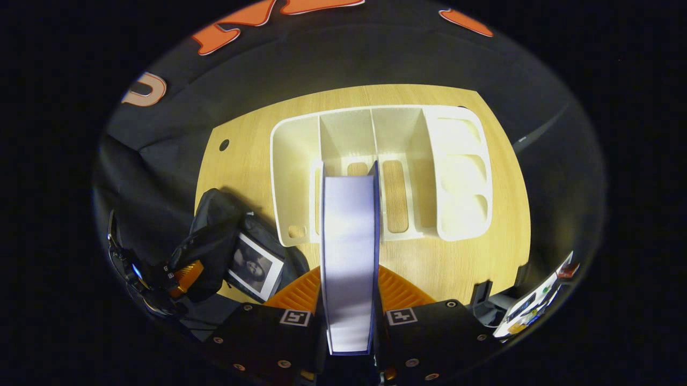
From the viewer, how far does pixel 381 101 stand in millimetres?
424

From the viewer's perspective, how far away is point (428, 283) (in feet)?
1.040

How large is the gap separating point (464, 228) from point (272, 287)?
436mm

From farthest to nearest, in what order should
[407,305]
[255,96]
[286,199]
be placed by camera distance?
[255,96] → [286,199] → [407,305]

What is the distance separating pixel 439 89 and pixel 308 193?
0.563m

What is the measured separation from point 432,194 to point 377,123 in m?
0.158

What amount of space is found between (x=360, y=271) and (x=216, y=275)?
439 millimetres

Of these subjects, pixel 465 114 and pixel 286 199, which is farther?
pixel 286 199

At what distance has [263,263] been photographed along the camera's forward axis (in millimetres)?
363

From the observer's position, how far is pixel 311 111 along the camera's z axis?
46.1 cm

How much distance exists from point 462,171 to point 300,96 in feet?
1.799

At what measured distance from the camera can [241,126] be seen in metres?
0.515

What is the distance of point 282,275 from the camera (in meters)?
0.355

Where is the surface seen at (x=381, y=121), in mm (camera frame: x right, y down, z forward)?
(57, -141, 253)

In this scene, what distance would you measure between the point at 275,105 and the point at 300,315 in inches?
25.91

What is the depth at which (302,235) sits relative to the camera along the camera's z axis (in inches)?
14.50

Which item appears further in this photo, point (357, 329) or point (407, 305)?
point (357, 329)

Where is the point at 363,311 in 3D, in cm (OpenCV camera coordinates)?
(1.3, 9.1, 9.9)

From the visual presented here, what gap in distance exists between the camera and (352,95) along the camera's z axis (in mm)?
446

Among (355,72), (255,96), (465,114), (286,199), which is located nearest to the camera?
(465,114)

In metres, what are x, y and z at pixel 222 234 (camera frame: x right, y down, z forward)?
(-0.293, 0.096, 0.328)

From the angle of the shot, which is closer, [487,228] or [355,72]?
[487,228]

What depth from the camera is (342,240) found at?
11.2cm
